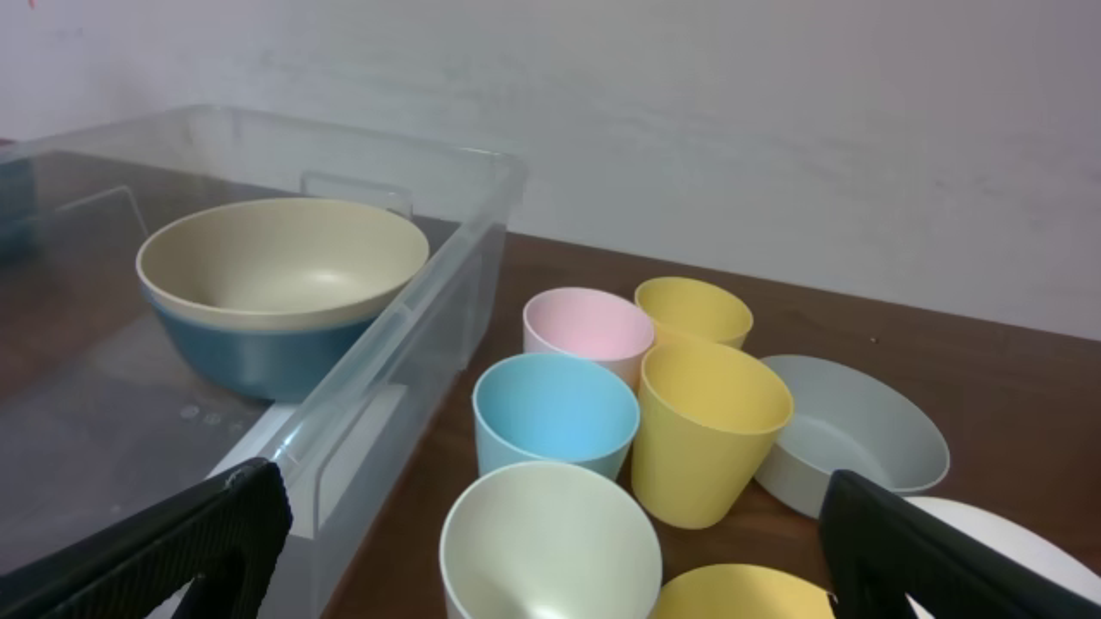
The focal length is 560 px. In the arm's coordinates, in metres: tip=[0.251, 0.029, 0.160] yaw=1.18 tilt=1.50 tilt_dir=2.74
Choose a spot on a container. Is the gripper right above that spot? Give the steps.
Container: pixel (121, 429)
Going straight down, the gripper lands: below the picture
Error right in the picture ≈ -0.230 m
Error up in the picture ≈ 0.175 m
Picture right, in the arm's axes = (cos(yaw), sin(yaw)) = (cos(1.18), sin(1.18)) = (0.381, 0.925)
Picture up, in the arm's axes = (-sin(yaw), cos(yaw)) = (-0.925, 0.381)
Move = error right * picture right + error up * picture up = -0.230 * (0.381, 0.925) + 0.175 * (-0.925, 0.381) = (-0.250, -0.146) m
New position = tip + move = (0.251, 0.029) + (-0.250, -0.146) = (0.001, -0.117) m
Length of the move = sqrt((-0.250)^2 + (-0.146)^2) = 0.290 m
Lined up (within 0.02 m)? 0.290 >= 0.02, so no
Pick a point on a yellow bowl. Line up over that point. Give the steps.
Yellow bowl: pixel (725, 592)
Going straight down, the gripper lands: below the picture
Error right in the picture ≈ 0.085 m
Error up in the picture ≈ 0.080 m
Picture right, in the arm's axes = (cos(yaw), sin(yaw)) = (cos(1.18), sin(1.18)) = (0.381, 0.925)
Picture up, in the arm's axes = (-sin(yaw), cos(yaw)) = (-0.925, 0.381)
Move = error right * picture right + error up * picture up = 0.085 * (0.381, 0.925) + 0.080 * (-0.925, 0.381) = (-0.042, 0.109) m
New position = tip + move = (0.251, 0.029) + (-0.042, 0.109) = (0.209, 0.138) m
Length of the move = sqrt((-0.042)^2 + 0.109^2) = 0.117 m
Lined up before the move (within 0.02 m)? 0.117 >= 0.02, so no
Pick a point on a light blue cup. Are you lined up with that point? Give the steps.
Light blue cup: pixel (556, 404)
Going straight down, the gripper lands: below the picture
Error right in the picture ≈ 0.014 m
Error up in the picture ≈ 0.169 m
Picture right, in the arm's axes = (cos(yaw), sin(yaw)) = (cos(1.18), sin(1.18)) = (0.381, 0.925)
Picture up, in the arm's axes = (-sin(yaw), cos(yaw)) = (-0.925, 0.381)
Move = error right * picture right + error up * picture up = 0.014 * (0.381, 0.925) + 0.169 * (-0.925, 0.381) = (-0.151, 0.077) m
New position = tip + move = (0.251, 0.029) + (-0.151, 0.077) = (0.100, 0.106) m
Length of the move = sqrt((-0.151)^2 + 0.077^2) = 0.169 m
Lined up (within 0.02 m)? 0.169 >= 0.02, so no
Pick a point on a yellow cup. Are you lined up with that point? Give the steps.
Yellow cup: pixel (716, 401)
Going straight down, the gripper lands: below the picture
Error right in the picture ≈ 0.107 m
Error up in the picture ≈ 0.191 m
Picture right, in the arm's axes = (cos(yaw), sin(yaw)) = (cos(1.18), sin(1.18)) = (0.381, 0.925)
Picture up, in the arm's axes = (-sin(yaw), cos(yaw)) = (-0.925, 0.381)
Move = error right * picture right + error up * picture up = 0.107 * (0.381, 0.925) + 0.191 * (-0.925, 0.381) = (-0.136, 0.172) m
New position = tip + move = (0.251, 0.029) + (-0.136, 0.172) = (0.115, 0.201) m
Length of the move = sqrt((-0.136)^2 + 0.172^2) = 0.219 m
Lined up (within 0.02 m)? 0.219 >= 0.02, so no
